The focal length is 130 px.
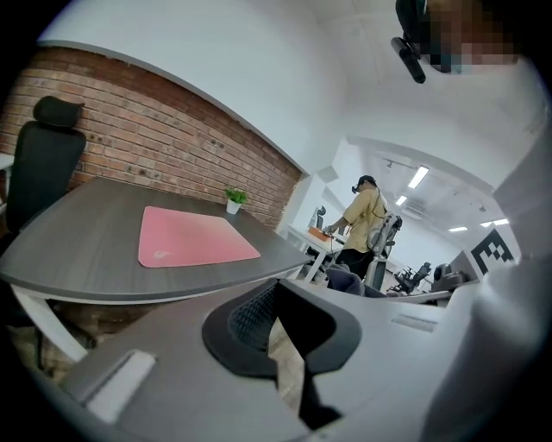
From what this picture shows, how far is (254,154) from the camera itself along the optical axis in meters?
1.110

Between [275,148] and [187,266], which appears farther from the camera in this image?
[275,148]

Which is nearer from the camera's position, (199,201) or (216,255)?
(216,255)

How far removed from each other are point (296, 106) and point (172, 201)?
131.0 centimetres

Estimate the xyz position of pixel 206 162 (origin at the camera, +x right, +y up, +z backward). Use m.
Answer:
(-0.533, 0.415, -0.858)

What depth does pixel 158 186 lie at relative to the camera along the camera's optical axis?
68.0 centimetres

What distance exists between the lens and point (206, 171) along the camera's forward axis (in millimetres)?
886

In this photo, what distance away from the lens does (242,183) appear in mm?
1156

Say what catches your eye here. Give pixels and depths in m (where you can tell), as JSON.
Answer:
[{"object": "small potted plant", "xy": [232, 199], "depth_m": 0.951}, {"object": "black office chair", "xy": [44, 163]}]

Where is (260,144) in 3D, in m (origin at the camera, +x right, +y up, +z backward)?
(-0.165, 0.679, -1.098)

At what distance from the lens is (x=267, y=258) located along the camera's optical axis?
1.886 ft

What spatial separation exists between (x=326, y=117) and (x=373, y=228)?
4.669 feet

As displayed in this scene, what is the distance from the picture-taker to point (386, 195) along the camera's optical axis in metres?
3.775

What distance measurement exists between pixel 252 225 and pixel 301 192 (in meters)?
0.969

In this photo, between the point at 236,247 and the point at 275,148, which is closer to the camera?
the point at 236,247

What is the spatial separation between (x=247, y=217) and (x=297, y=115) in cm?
109.1

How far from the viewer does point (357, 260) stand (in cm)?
112.2

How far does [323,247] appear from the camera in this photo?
1235 millimetres
